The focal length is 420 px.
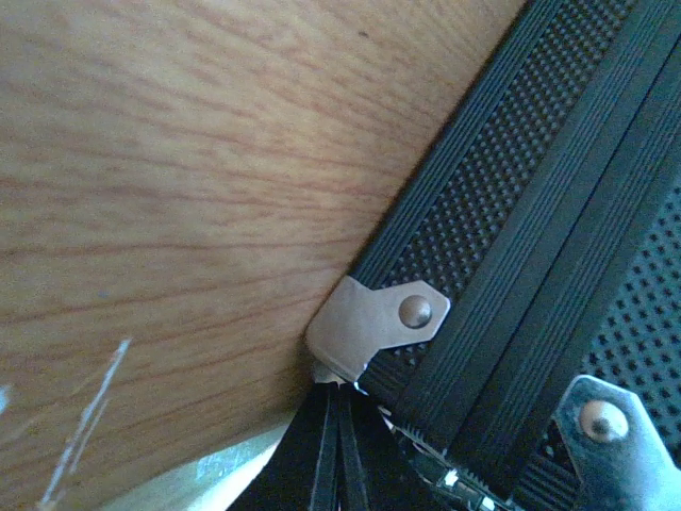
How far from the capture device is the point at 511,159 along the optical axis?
0.256 ft

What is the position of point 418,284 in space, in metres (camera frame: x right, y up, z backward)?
(0.014, -0.005, -0.073)

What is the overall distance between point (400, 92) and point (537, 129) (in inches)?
1.14

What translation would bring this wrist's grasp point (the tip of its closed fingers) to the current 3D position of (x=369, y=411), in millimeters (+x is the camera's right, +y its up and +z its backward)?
(5, 6, 20)

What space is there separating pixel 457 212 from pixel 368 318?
26 millimetres

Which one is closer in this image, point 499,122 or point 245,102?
point 245,102

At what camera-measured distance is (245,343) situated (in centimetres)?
6.6

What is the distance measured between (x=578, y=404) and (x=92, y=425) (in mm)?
64

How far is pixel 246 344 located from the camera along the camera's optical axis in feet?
0.219

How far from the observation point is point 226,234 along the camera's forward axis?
0.054 metres

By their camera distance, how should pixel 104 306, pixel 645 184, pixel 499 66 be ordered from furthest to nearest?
pixel 499 66
pixel 645 184
pixel 104 306

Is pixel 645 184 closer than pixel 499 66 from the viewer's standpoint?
Yes

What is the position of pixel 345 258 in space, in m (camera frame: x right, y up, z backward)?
(0.002, 0.000, -0.080)

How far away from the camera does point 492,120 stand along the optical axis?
0.084 meters

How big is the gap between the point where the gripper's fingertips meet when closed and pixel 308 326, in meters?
0.027

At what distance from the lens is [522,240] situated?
70 mm

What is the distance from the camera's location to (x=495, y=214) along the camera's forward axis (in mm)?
74

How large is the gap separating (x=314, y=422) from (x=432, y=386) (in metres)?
0.022

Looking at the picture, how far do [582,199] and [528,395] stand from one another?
3.4 centimetres

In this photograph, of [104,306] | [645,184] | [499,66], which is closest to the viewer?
[104,306]

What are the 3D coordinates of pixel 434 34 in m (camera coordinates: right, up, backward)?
(0.017, 0.039, -0.072)

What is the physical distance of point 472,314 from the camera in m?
0.068

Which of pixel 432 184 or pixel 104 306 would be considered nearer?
pixel 104 306

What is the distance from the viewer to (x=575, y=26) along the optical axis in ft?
0.287

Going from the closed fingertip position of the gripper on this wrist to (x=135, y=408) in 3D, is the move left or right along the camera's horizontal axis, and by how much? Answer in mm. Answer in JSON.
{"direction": "left", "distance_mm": 27}

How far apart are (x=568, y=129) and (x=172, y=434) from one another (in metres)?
0.086
